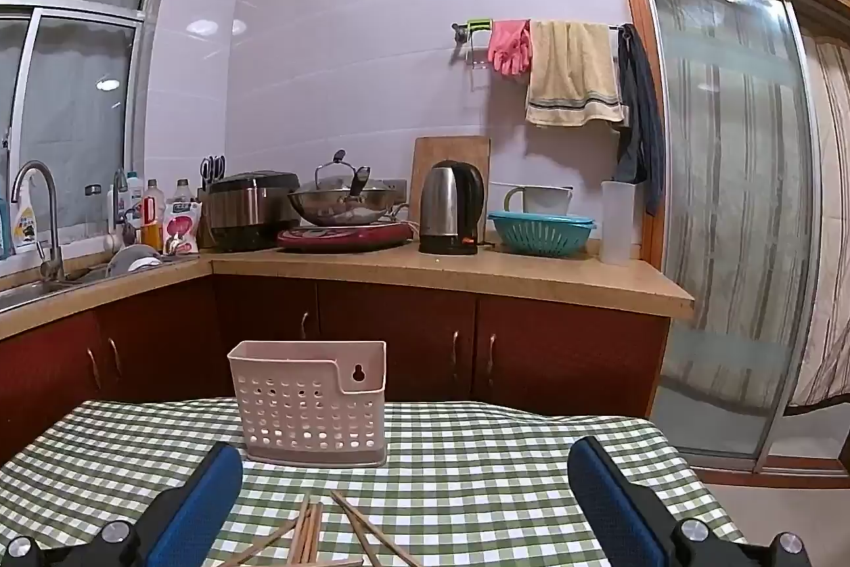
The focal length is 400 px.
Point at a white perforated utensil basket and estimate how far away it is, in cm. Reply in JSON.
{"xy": [310, 399], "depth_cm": 45.0}
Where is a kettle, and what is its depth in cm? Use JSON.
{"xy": [452, 191], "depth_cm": 91.8}
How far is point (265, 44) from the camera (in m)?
1.36
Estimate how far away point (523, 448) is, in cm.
51.4
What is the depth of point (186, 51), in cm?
123.5
